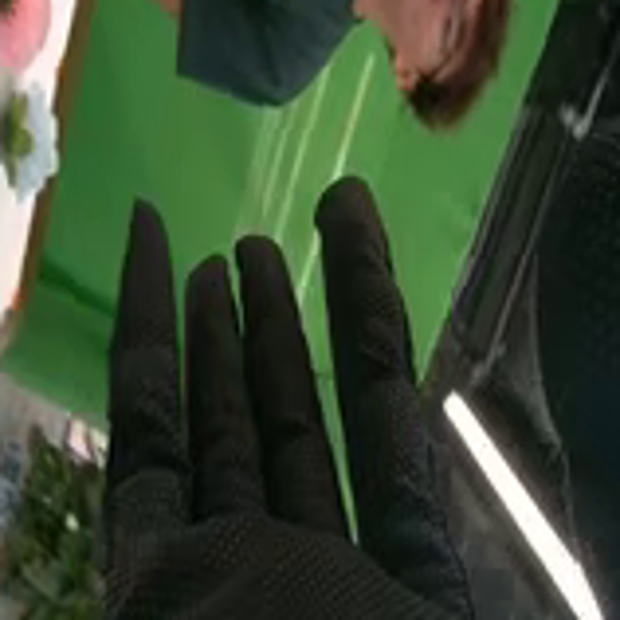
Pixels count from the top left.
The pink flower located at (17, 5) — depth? 0.250 metres, roughly.
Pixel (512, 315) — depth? 2.668 metres, roughly.
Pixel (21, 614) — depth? 2.352 metres, roughly.
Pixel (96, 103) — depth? 1.283 metres, roughly.
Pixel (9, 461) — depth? 2.596 metres, roughly.
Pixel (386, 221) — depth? 1.522 metres, roughly.
